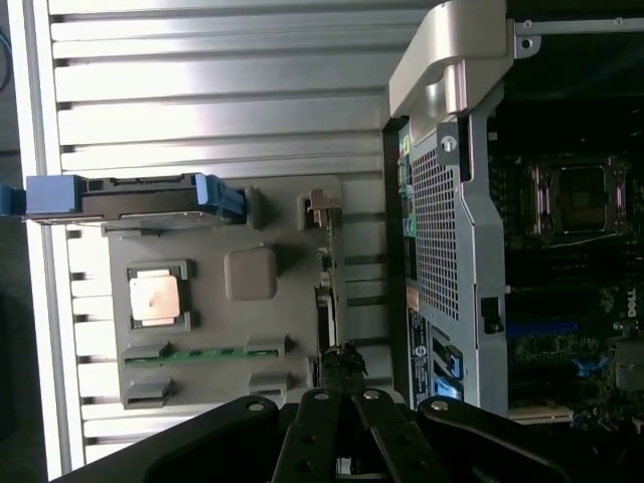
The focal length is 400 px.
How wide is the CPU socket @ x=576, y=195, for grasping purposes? 0.095 m.
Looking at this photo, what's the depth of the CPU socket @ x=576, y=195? 0.359 m.
